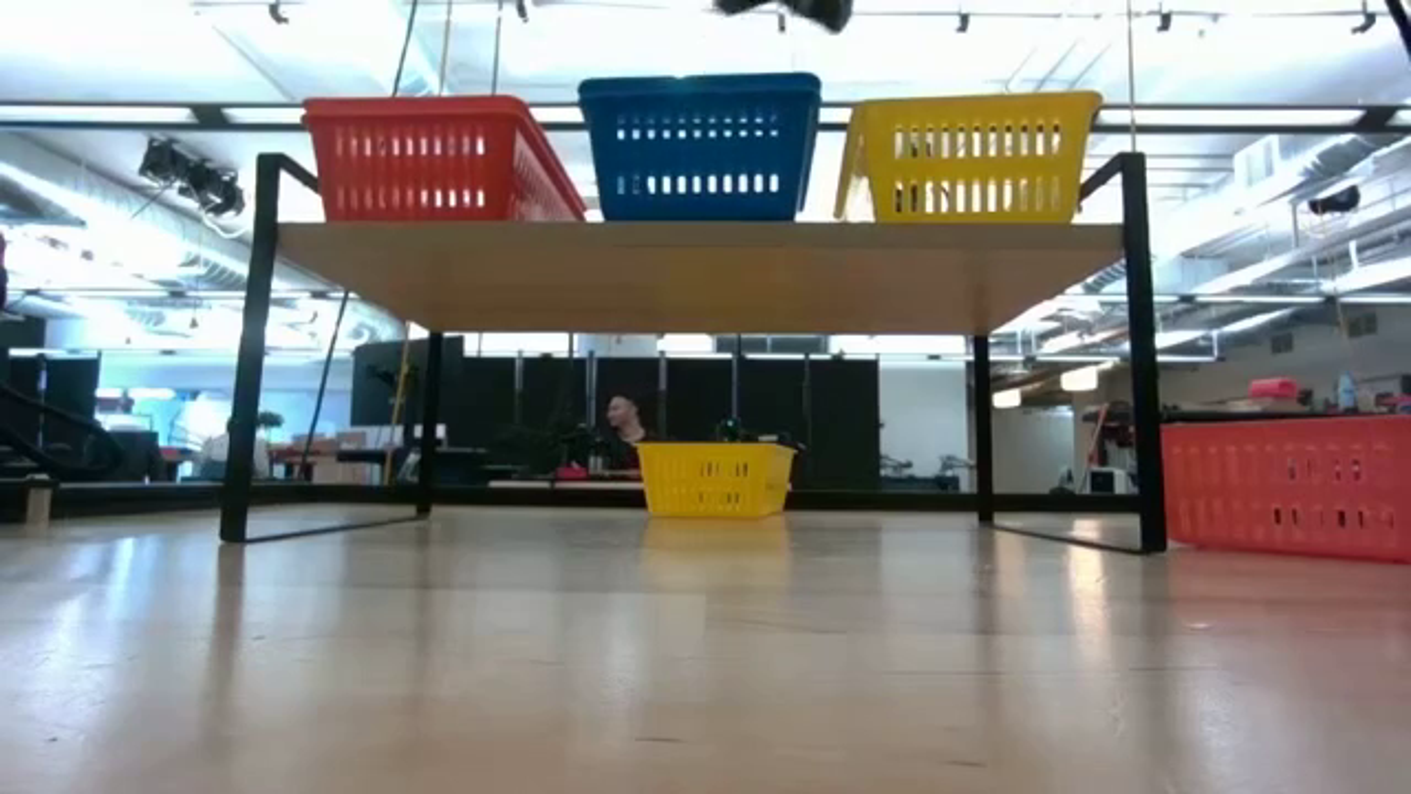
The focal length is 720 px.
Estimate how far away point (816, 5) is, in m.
0.43
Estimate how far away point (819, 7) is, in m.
0.43
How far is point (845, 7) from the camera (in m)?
0.42
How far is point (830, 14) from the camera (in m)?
0.43
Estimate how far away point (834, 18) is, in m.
0.42
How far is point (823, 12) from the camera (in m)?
0.43
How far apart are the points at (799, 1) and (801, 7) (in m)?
0.004
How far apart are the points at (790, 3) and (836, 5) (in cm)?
3.7
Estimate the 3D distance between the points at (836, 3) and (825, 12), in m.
0.02
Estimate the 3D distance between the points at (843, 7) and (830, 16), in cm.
1.7
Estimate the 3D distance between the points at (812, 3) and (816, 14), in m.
0.007
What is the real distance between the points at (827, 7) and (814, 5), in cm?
0.8
